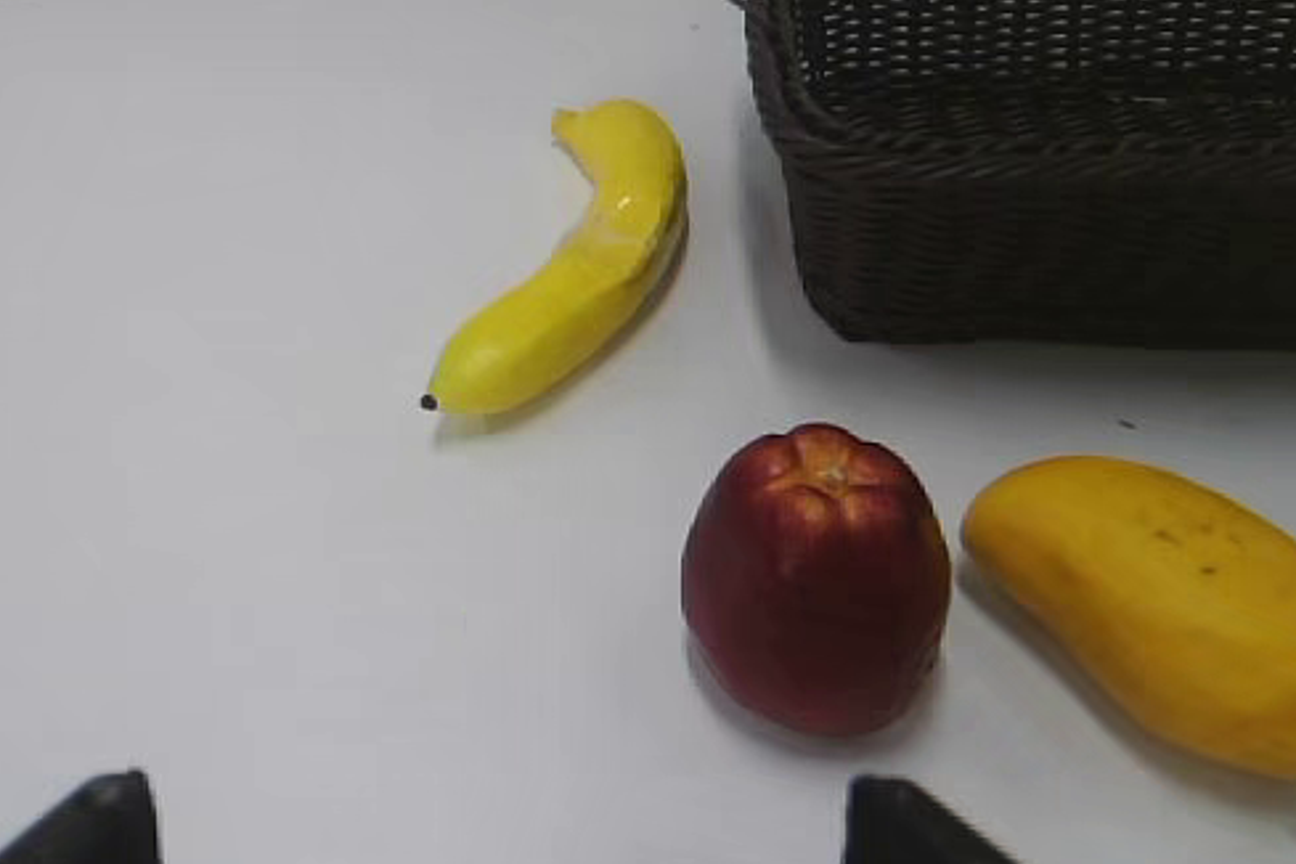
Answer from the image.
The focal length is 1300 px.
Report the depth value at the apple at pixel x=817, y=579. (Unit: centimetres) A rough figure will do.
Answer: 32
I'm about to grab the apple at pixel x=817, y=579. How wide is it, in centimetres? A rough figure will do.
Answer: 7
